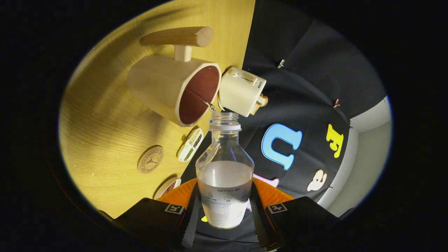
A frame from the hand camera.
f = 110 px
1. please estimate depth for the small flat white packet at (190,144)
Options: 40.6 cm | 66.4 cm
40.6 cm
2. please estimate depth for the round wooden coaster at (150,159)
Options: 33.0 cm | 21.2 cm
21.2 cm
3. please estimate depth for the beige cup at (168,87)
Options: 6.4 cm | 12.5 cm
6.4 cm
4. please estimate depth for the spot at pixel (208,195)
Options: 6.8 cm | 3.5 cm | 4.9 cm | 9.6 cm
9.6 cm
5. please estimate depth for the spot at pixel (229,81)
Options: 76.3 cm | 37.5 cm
37.5 cm
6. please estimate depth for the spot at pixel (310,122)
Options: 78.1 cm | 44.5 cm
78.1 cm
